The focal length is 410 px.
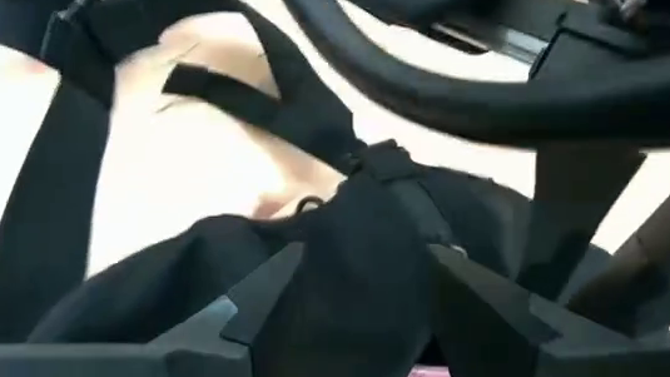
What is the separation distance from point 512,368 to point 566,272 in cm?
5.0

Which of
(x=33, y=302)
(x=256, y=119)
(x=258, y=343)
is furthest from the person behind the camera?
(x=256, y=119)

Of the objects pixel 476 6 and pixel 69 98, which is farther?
pixel 69 98

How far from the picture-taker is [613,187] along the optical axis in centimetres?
8.9

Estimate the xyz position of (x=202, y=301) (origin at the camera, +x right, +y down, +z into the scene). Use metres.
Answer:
(-0.059, 0.050, 0.177)

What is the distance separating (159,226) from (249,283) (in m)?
0.20

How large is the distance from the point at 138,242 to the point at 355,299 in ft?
0.49

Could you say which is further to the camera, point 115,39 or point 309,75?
point 309,75

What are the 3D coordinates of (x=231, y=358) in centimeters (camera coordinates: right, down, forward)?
(-1.3, 2.1, 5.0)

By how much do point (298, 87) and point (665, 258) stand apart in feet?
0.81

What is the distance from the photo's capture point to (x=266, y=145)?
0.941 ft

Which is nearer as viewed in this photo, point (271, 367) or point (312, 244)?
point (271, 367)

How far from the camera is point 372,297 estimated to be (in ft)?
0.57

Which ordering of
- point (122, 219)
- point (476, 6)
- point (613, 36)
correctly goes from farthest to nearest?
1. point (122, 219)
2. point (476, 6)
3. point (613, 36)

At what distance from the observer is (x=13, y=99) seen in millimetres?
246

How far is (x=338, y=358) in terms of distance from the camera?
0.539ft

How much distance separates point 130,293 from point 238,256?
48 mm

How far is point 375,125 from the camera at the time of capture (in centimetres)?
31.8

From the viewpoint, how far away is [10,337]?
19.9 centimetres

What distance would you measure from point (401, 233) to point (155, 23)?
0.711 feet

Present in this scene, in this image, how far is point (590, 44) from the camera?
0.290 feet

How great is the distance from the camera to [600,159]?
0.286ft

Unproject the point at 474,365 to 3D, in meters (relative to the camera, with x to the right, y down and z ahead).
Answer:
(0.027, 0.034, 0.078)
